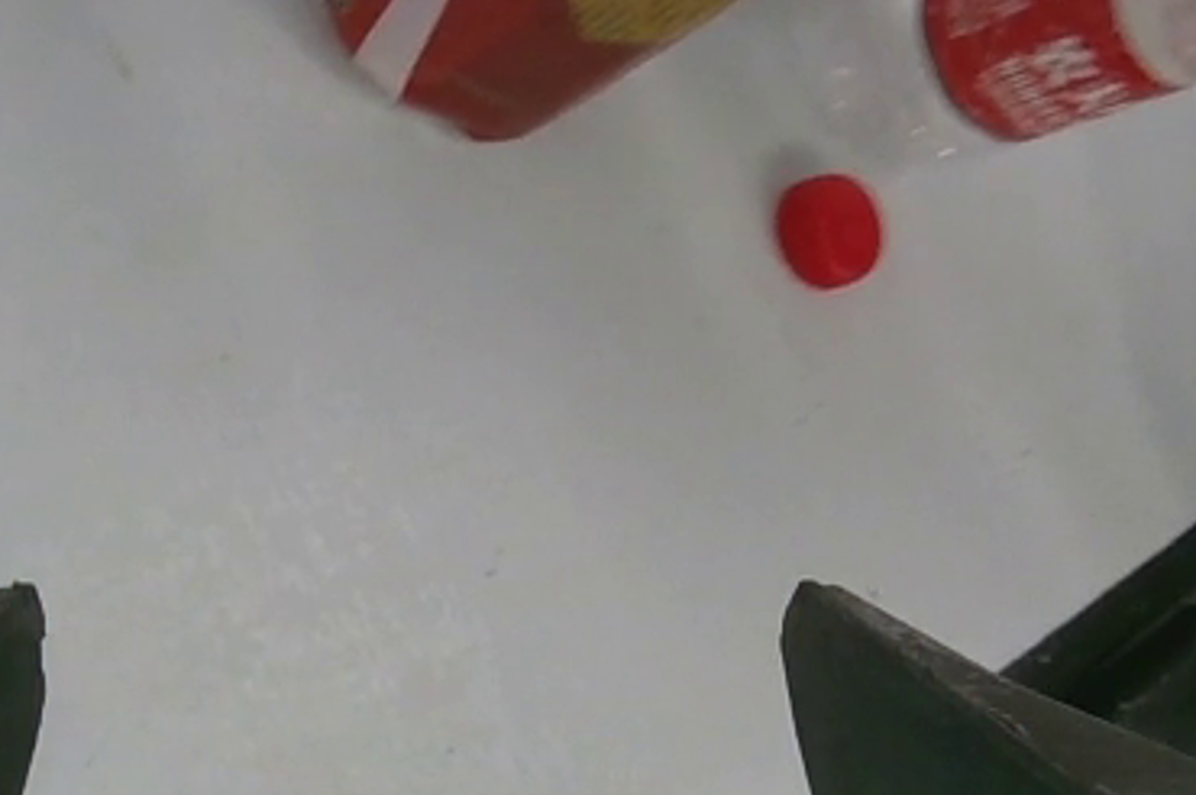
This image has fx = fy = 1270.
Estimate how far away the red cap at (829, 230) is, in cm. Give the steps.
Physical span ~ 3.1 cm
Edges: (812, 180), (847, 284)
Span in the image = sqrt((847 - 812)**2 + (284 - 180)**2) = 110 px
Depth = focal length * physical span / span in the image = 1270 * 3.1 / 110 = 35.8 cm
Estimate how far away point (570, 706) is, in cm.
30.9
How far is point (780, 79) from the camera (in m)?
0.361
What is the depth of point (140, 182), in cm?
26.7
